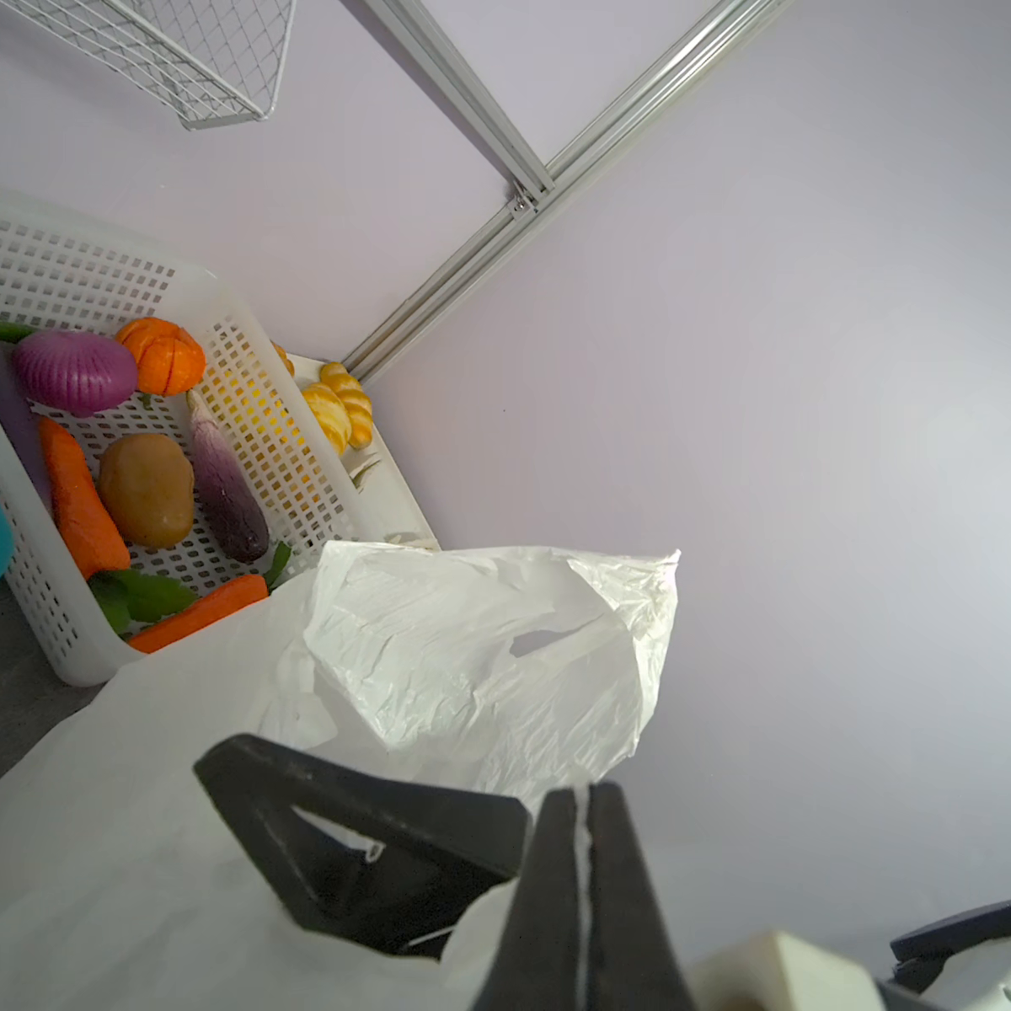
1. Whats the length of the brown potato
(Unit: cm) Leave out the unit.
8.3
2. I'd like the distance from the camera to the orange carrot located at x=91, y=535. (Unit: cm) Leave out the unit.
39.1
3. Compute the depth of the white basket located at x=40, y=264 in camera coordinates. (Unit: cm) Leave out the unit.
43.9
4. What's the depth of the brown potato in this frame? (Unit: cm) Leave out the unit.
43.3
